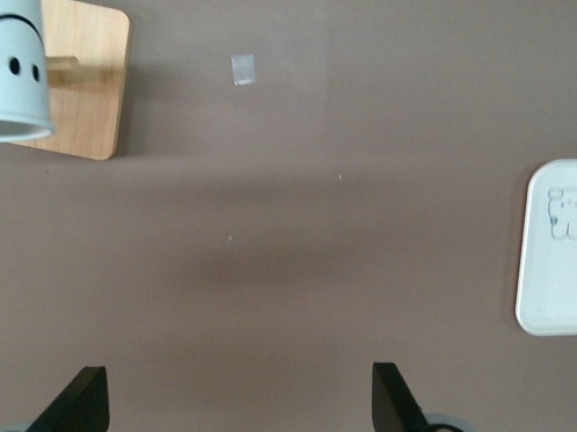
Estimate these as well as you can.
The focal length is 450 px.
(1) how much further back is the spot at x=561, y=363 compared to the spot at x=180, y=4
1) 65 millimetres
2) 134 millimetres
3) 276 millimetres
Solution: 2)
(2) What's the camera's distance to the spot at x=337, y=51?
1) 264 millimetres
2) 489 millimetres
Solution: 2)
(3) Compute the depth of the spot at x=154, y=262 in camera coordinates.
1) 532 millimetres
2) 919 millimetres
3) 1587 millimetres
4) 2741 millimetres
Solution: 1)
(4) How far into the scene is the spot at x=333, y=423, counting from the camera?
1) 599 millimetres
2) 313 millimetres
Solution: 1)
